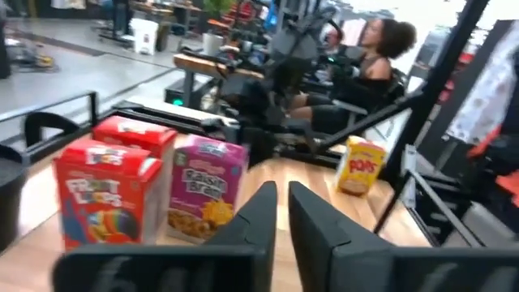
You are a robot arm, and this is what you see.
required jaw opening for the yellow cereal box at 361,163 (centimetres) = 8
the yellow cereal box at 361,163 camera distance (centimetres) = 55
